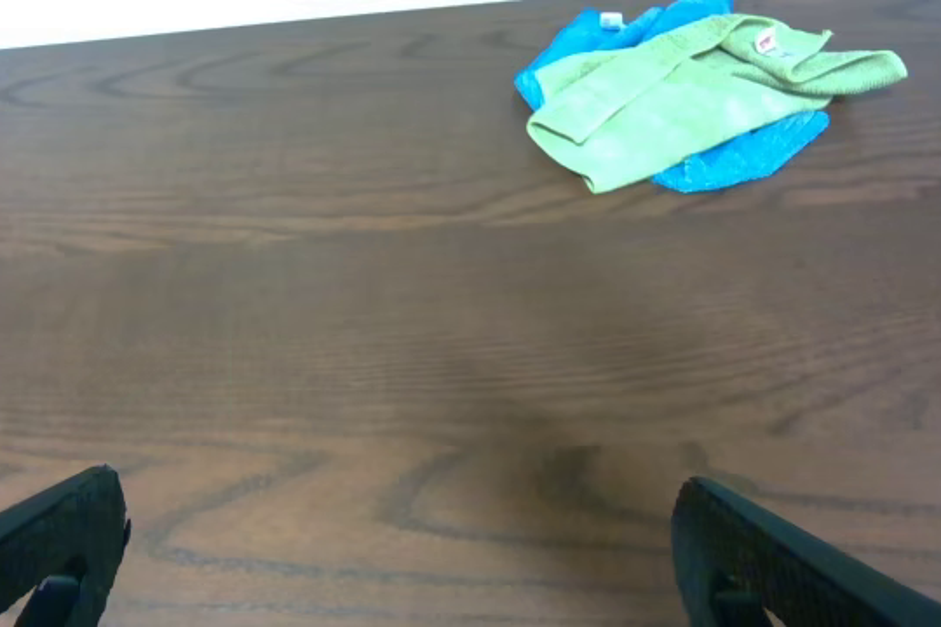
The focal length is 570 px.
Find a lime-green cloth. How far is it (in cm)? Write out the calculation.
Position in the image: (661, 98)
Opposite edges: (537, 141), (823, 45)
Apparent size = √((823 - 537)² + (141 - 45)²) = 302 px
Actual size ≈ 25.6 cm
Depth = focal length · actual size / apparent size = 570 · 25.6 / 302 = 48.3 cm
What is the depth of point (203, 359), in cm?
38.2
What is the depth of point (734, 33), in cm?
48.3
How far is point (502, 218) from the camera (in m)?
0.434
